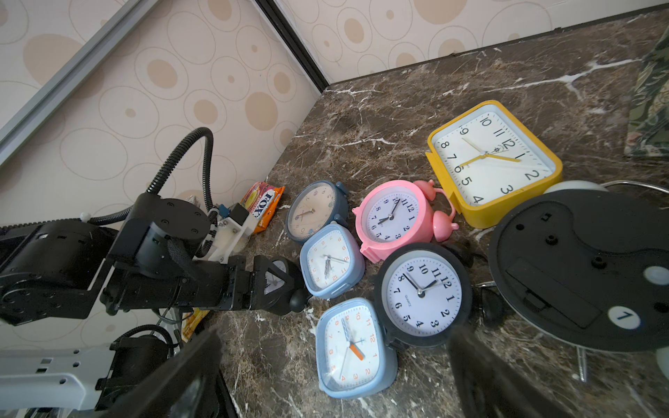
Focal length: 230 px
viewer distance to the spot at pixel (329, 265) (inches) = 13.8
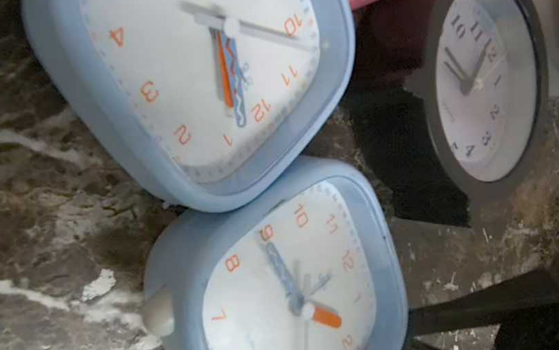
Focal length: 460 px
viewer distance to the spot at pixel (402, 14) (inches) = 7.9
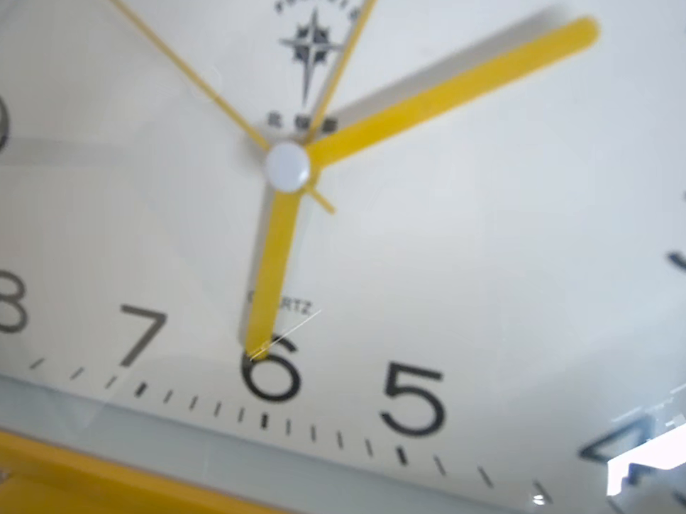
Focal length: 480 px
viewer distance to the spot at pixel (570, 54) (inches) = 2.5
